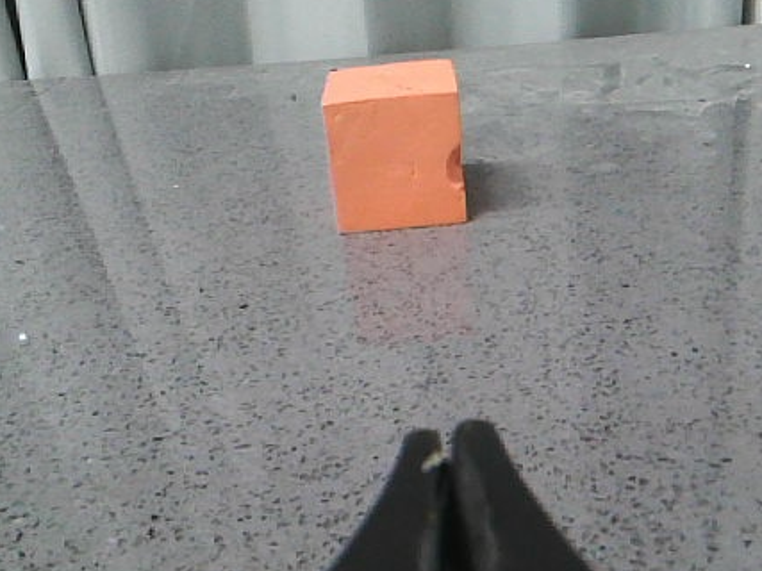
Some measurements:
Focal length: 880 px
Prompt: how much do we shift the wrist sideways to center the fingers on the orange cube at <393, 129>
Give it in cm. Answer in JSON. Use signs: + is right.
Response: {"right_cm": -2.8}

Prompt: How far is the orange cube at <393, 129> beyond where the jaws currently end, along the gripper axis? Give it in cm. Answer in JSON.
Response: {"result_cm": 27.8}

